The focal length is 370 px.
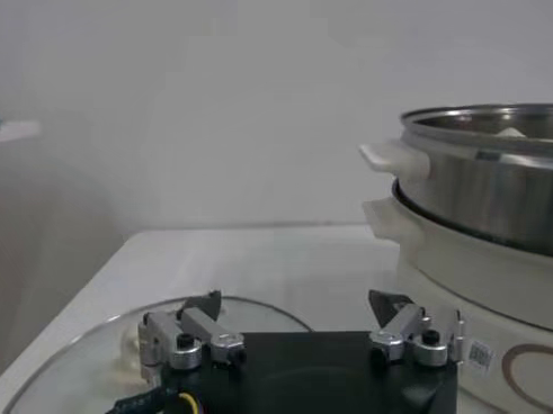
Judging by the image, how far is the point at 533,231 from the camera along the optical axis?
23.3 cm

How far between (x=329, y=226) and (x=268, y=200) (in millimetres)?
119

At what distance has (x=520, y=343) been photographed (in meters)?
0.257

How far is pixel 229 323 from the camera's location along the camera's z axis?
406 millimetres

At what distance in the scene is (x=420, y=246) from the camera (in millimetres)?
314

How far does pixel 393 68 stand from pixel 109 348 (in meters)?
0.557

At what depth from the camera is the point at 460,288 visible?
288mm

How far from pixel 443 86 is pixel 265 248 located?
1.284 feet

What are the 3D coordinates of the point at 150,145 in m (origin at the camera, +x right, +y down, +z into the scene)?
(-0.218, -0.106, 0.640)

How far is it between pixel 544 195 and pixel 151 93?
56.5 centimetres

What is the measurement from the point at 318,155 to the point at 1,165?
0.561 m

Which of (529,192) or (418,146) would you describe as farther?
(418,146)

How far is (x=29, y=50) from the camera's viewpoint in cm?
59.1

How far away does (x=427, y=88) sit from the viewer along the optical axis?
1.977 feet

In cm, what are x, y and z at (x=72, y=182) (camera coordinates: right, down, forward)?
(-36.6, -4.3, 66.2)

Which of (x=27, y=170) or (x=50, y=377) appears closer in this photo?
(x=50, y=377)

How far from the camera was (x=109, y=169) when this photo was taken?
2.145ft

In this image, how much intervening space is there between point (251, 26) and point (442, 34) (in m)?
0.297

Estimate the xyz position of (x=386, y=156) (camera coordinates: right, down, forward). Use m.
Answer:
(0.092, -0.042, 0.307)

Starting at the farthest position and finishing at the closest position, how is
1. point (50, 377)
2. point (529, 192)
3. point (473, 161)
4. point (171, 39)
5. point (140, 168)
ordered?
1. point (140, 168)
2. point (171, 39)
3. point (50, 377)
4. point (473, 161)
5. point (529, 192)

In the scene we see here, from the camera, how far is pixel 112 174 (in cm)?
65.7

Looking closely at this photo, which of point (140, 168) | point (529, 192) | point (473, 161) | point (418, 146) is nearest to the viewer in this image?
point (529, 192)

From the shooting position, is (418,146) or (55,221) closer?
(418,146)
